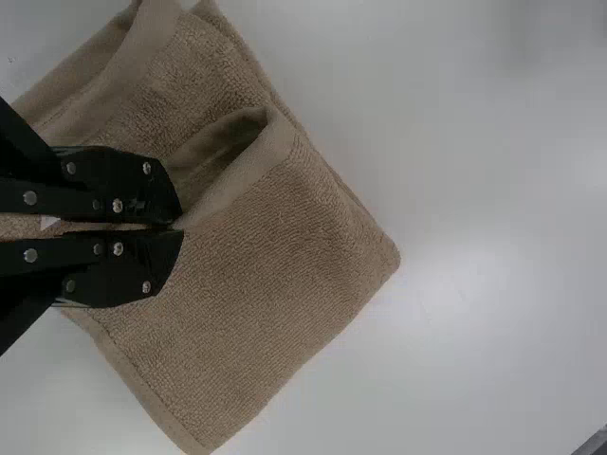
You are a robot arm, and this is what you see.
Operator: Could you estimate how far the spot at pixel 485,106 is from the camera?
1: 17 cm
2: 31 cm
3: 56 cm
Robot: 2
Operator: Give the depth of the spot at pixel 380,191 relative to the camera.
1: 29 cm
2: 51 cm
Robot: 1
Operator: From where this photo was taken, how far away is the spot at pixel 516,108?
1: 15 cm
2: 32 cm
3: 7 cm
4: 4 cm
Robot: 2
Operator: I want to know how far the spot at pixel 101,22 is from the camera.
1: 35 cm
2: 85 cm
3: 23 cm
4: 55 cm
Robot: 3
